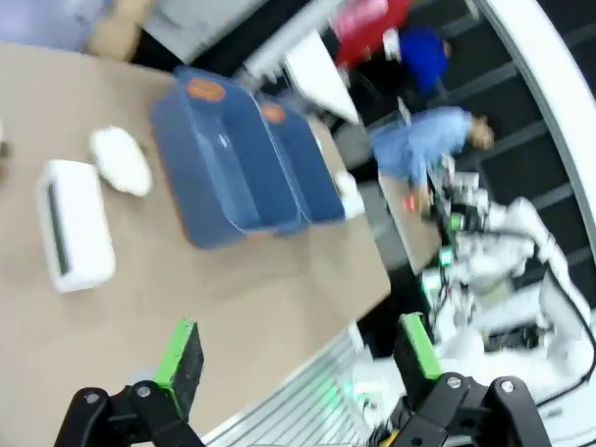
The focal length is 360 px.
Of the spot at pixel (373, 256) and the spot at pixel (443, 104), which is a longer way from the camera?

the spot at pixel (443, 104)

Is the spot at pixel (539, 61) nearer to the camera than the spot at pixel (69, 101), or the other way round?

the spot at pixel (69, 101)

How far away from the viewer does the spot at pixel (172, 436) sit?

7.4 cm

What's the camera depth reading for the spot at pixel (37, 67)?

37.6 cm

Please report the distance between the lens and the spot at pixel (221, 395).

45.4 cm

